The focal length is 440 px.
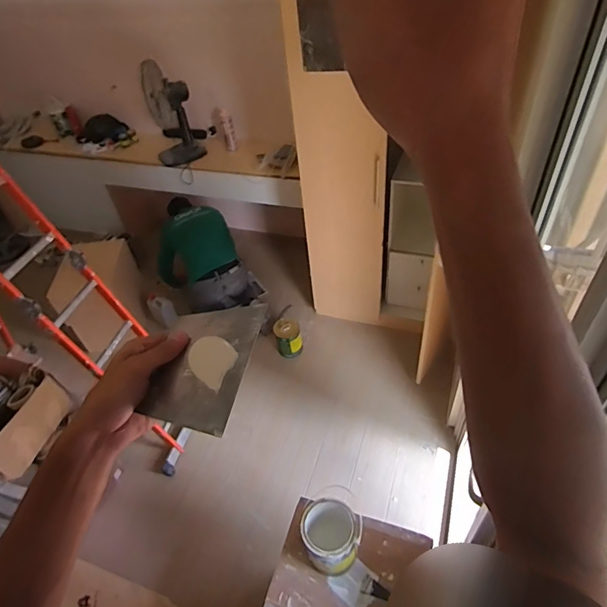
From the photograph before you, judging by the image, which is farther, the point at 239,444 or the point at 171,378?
the point at 239,444

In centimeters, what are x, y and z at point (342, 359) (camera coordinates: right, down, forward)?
(22.9, 32.8, 256.3)

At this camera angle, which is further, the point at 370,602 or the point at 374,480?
the point at 374,480

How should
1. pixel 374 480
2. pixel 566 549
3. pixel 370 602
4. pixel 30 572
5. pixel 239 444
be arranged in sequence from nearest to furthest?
pixel 566 549, pixel 30 572, pixel 370 602, pixel 374 480, pixel 239 444

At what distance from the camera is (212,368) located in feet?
1.334

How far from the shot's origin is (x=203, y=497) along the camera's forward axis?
2136mm

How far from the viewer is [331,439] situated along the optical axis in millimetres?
2217

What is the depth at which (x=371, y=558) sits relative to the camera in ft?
4.369

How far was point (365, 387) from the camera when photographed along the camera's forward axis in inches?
94.33

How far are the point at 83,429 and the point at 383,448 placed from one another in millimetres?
1939

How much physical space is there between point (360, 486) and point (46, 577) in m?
1.853

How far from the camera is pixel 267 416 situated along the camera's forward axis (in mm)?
2485

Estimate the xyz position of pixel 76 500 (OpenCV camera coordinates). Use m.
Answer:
(-0.201, 0.174, 0.391)

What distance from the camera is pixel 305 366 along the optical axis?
259.8 centimetres

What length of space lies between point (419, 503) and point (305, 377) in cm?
94.1

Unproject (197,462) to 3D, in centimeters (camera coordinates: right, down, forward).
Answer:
(-53.6, 80.3, 223.1)

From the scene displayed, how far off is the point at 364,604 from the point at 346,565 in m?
0.107

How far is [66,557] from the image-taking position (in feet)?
1.288

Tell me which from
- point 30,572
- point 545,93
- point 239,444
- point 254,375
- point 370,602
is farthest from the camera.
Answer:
point 254,375

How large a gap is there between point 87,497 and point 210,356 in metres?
0.163

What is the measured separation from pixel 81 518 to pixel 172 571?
6.081 feet

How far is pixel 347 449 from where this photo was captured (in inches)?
85.96

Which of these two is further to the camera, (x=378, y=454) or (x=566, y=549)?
(x=378, y=454)
